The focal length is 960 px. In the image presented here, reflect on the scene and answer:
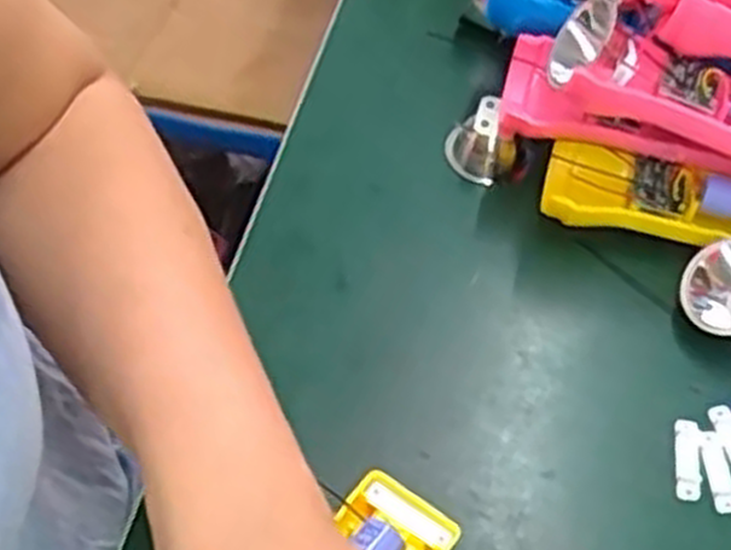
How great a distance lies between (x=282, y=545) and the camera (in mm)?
250

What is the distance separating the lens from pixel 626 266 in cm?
44.6

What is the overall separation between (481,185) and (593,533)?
0.189 meters

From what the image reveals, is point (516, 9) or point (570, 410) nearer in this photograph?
point (570, 410)

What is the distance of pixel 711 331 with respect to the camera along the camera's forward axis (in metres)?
0.411

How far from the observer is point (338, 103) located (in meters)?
0.518

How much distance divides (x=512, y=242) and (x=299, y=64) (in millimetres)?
410

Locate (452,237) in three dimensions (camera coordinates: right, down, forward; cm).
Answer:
(4.3, -1.8, 46.4)

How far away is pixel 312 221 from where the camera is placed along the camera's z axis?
18.27 inches

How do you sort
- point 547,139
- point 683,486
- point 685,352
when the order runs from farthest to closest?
point 547,139 > point 685,352 > point 683,486

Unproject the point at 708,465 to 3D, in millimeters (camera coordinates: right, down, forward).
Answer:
(143, 79, 380)

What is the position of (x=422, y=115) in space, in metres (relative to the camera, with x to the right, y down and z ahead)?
(0.031, -0.081, 0.504)

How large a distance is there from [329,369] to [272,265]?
6.1cm

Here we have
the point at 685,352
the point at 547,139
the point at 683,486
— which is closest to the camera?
the point at 683,486

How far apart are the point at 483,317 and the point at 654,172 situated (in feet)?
0.360

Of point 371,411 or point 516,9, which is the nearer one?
point 371,411

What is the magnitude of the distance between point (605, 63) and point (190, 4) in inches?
20.38

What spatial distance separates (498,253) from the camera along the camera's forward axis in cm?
45.9

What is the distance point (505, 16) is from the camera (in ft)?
1.579

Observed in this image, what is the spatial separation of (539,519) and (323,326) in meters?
0.130

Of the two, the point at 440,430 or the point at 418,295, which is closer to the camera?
the point at 440,430

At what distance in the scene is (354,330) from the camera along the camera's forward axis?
1.408 feet

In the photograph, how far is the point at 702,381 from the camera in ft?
1.339
